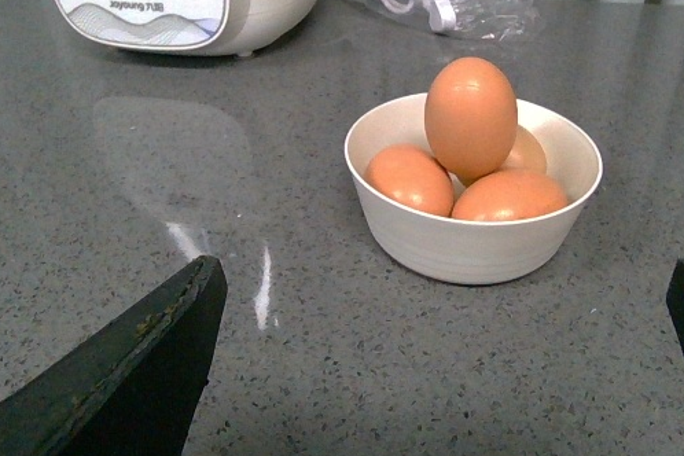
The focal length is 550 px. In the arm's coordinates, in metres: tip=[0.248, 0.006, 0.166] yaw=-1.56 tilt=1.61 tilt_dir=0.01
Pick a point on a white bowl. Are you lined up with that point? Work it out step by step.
White bowl: at (434, 245)
Going straight down, the gripper lands: below the picture
Error right in the picture ≈ 0.007 m
Error up in the picture ≈ 0.103 m
Picture right, in the arm's axes = (cos(yaw), sin(yaw)) = (cos(-1.56), sin(-1.56)) = (0.011, -1.000)
Picture up, in the arm's axes = (-sin(yaw), cos(yaw)) = (1.000, 0.011)
Move = error right * picture right + error up * picture up = 0.007 * (0.011, -1.000) + 0.103 * (1.000, 0.011) = (0.103, -0.006) m
New position = tip + move = (0.248, 0.006) + (0.103, -0.006) = (0.351, 0.000) m
Distance to move = sqrt(0.103^2 + (-0.006)^2) = 0.103 m
Lined up (within 0.02 m)? 0.103 >= 0.02, so no
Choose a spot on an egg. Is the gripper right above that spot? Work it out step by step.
Egg: at (470, 117)
Going straight down, the gripper lands: below the picture
Error right in the picture ≈ 0.024 m
Error up in the picture ≈ 0.135 m
Picture right, in the arm's axes = (cos(yaw), sin(yaw)) = (cos(-1.56), sin(-1.56)) = (0.011, -1.000)
Picture up, in the arm's axes = (-sin(yaw), cos(yaw)) = (1.000, 0.011)
Move = error right * picture right + error up * picture up = 0.024 * (0.011, -1.000) + 0.135 * (1.000, 0.011) = (0.135, -0.023) m
New position = tip + move = (0.248, 0.006) + (0.135, -0.023) = (0.383, -0.017) m
Distance to move = sqrt(0.135^2 + (-0.023)^2) = 0.137 m
Lined up (within 0.02 m)? 0.137 >= 0.02, so no
